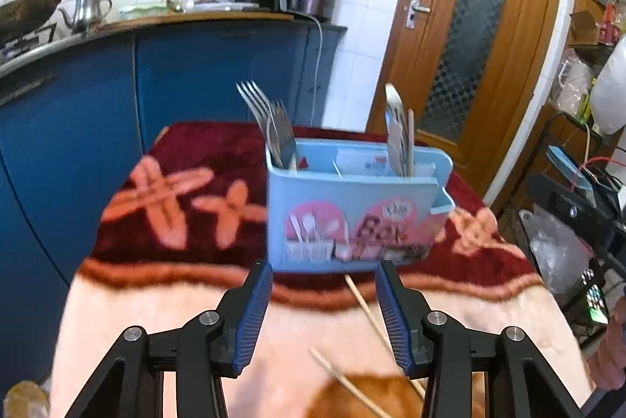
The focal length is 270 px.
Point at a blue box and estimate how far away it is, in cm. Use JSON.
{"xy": [331, 221], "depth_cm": 22.3}
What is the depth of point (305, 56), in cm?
115.1
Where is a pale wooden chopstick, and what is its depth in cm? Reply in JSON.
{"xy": [318, 357], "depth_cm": 18.6}
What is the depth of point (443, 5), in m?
1.014
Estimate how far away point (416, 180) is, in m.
0.216
